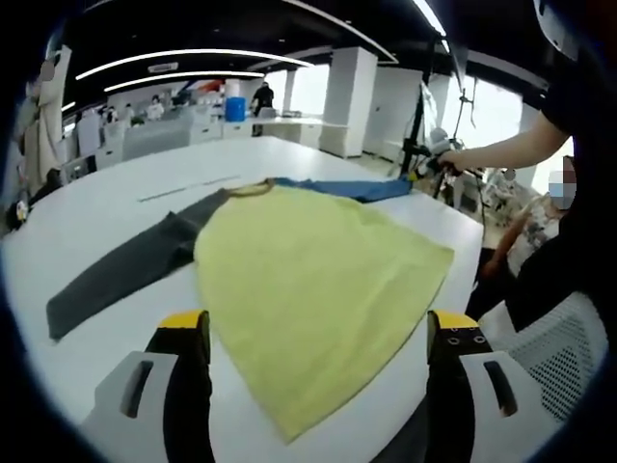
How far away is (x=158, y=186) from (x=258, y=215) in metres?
0.34

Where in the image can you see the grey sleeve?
(125,270)

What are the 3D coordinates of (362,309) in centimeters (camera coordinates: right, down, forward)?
(5.1, 9.2, 21.3)

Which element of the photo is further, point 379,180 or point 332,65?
point 332,65

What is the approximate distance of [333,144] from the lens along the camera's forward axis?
4162mm

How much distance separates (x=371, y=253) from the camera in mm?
303

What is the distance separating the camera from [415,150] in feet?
2.34

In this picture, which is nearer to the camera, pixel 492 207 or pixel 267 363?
pixel 267 363

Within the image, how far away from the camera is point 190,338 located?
7.1 cm

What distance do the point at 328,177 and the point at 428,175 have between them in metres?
0.30

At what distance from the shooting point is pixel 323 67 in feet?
13.99

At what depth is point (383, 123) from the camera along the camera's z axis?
4386 mm

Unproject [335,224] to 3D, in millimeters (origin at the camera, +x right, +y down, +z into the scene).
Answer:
(34, -5, 360)

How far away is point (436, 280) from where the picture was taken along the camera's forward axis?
264 mm

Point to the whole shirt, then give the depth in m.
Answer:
(308, 280), 0.243 m

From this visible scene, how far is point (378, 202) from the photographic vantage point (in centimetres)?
48.3

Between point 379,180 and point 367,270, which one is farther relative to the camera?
point 379,180

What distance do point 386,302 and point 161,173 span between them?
27.63 inches

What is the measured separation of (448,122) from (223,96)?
6.02 m
